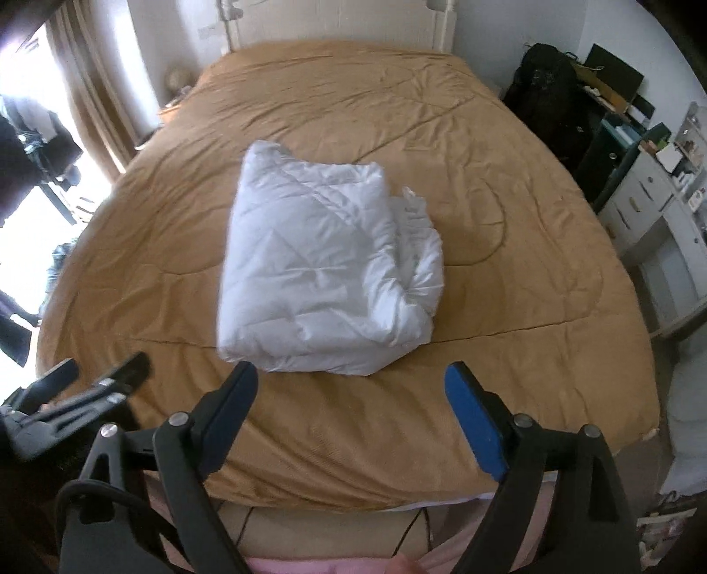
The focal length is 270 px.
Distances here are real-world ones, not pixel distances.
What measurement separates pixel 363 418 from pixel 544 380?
280 mm

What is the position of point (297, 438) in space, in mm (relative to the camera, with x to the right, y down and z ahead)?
(-58, 187, 301)

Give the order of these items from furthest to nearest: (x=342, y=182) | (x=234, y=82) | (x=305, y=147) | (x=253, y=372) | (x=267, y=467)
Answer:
(x=234, y=82), (x=305, y=147), (x=342, y=182), (x=267, y=467), (x=253, y=372)

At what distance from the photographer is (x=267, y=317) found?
287 mm

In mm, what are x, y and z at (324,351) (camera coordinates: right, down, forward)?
(-20, 68, 293)

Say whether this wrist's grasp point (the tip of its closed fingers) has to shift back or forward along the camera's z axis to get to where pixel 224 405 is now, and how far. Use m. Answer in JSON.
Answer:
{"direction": "back", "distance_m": 0.041}

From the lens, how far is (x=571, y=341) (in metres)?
0.33

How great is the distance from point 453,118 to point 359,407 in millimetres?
825

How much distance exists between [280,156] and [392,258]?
0.31m

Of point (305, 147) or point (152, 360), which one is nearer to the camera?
point (152, 360)

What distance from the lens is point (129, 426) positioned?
8.1 cm

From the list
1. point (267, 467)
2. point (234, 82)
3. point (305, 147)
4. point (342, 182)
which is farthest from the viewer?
point (234, 82)

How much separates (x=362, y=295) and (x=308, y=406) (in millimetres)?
160

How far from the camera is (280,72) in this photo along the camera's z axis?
0.95 meters

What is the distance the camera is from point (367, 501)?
0.885ft

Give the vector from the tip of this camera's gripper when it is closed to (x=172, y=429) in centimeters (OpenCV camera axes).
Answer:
(-5.9, 1.1, -6.0)

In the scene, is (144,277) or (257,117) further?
(257,117)

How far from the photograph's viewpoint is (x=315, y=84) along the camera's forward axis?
0.83 m

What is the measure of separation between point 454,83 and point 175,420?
1360 millimetres

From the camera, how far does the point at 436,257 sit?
34.0cm

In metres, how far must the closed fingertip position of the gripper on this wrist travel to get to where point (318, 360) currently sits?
0.19

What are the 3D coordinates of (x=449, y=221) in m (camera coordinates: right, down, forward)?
(0.194, -0.125, 0.461)

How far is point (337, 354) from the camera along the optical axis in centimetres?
30.3

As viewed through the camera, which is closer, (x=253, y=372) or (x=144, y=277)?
(x=253, y=372)

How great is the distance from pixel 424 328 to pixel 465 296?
148mm

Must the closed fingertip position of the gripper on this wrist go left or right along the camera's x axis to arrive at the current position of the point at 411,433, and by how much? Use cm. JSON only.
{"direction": "right", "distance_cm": 8.4}

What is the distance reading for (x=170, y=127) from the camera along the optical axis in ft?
2.58
